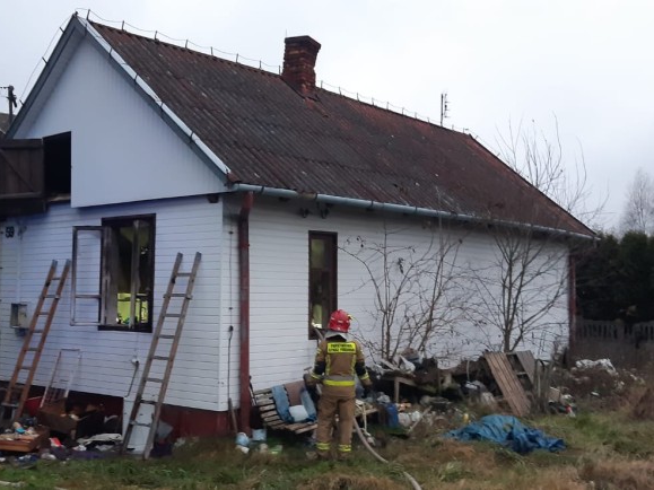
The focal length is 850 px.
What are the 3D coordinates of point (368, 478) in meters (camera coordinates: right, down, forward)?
(0.39, 2.21, 8.09)

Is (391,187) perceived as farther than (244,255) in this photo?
Yes

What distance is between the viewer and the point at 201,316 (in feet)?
34.4

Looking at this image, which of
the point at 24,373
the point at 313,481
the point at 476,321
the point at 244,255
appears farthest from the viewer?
the point at 476,321

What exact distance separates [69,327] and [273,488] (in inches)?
207

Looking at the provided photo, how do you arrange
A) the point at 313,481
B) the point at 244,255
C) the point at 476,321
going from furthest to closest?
1. the point at 476,321
2. the point at 244,255
3. the point at 313,481

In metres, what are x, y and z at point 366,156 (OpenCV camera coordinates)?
(0.66, -1.49, 14.31)

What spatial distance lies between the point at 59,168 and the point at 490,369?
7.40 meters

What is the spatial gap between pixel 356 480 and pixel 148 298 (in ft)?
14.7

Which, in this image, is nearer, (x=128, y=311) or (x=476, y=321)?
(x=128, y=311)

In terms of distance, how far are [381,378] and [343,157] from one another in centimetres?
360

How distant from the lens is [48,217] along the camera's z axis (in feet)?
41.8

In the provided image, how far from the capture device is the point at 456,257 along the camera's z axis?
1462 cm

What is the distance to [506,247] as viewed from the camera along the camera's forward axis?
15228 millimetres

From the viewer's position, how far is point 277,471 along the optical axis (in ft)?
29.0

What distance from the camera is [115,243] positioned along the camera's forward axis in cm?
1177

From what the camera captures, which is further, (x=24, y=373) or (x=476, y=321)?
(x=476, y=321)

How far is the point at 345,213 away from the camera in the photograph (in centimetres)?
1234

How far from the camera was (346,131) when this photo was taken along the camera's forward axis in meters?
15.1

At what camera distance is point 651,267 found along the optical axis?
20676 mm

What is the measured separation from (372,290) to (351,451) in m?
3.59

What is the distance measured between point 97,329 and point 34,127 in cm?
349

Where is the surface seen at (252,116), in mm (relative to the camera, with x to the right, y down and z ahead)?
(-1135, -1949, 12886)
